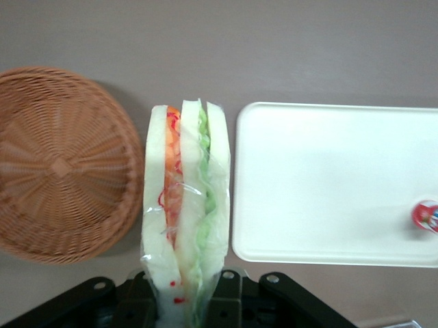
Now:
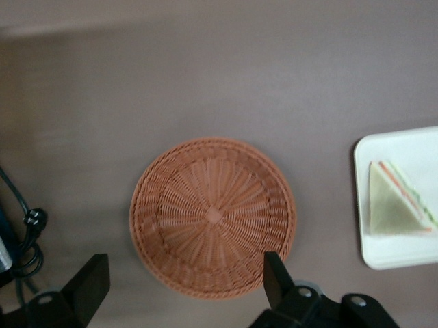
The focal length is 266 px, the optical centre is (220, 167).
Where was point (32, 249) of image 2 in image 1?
out of view
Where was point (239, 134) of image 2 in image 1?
[105, 76]
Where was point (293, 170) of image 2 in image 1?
hidden
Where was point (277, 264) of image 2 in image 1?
on the gripper
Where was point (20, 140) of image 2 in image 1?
out of view
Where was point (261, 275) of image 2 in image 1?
[97, 243]
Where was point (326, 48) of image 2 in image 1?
out of view
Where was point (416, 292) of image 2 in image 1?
hidden
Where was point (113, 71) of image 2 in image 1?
out of view
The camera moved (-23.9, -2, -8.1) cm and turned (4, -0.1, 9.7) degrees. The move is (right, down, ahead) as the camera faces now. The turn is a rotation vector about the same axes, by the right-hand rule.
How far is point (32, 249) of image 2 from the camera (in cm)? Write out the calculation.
Same point in image 1: out of view, so can't triangulate
Depth by eye ≈ 52.3 cm
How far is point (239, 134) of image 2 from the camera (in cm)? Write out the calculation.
Same point in image 1: (105, 76)
Lens distortion: small
Without the rotation = (105, 76) rotated by (-4, 0.1, -9.7) degrees = (96, 116)
Shift in x = 96 − 239 = -143 px
Pixels from centre = 96 − 220 = -124 px
Depth = (focal length × move right − pixels from centre × move ahead) ÷ shift = (266 × (-23.9) − (-124) × (-8.1)) ÷ (-143) = (-6357.4 − 1004.4) ÷ (-143) = -7361.8 ÷ (-143) = 51.5 cm
